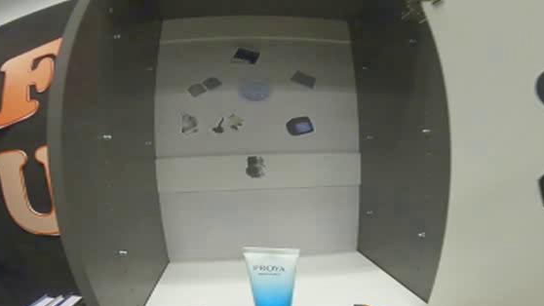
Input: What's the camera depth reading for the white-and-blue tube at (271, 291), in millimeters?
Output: 276 mm, roughly.
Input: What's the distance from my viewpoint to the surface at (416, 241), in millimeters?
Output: 367 mm.
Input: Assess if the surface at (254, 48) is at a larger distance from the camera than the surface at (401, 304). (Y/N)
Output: Y
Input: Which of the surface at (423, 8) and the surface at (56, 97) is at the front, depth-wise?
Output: The surface at (56, 97) is the nearer one.
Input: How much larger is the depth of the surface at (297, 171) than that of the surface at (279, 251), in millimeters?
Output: It's 303 mm deeper.
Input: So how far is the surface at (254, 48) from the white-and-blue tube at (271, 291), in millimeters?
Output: It comes to 493 mm.
